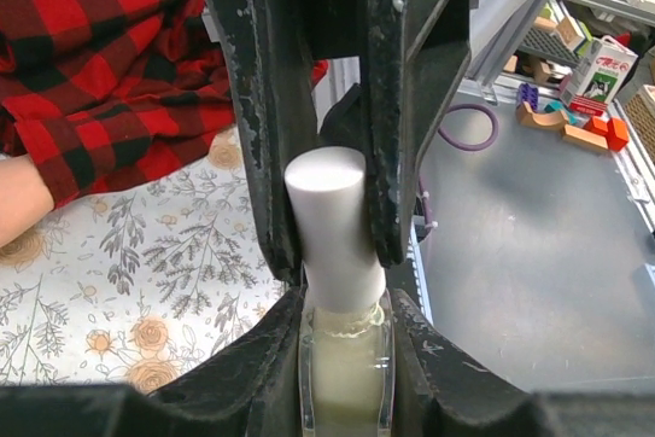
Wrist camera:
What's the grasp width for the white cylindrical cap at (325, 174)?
Somewhere near 1.3 cm.
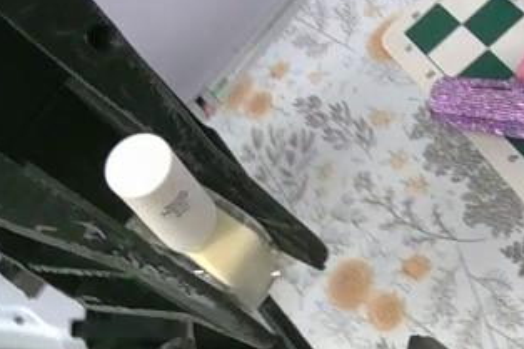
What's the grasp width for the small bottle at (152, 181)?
Somewhere near 1.5 cm.
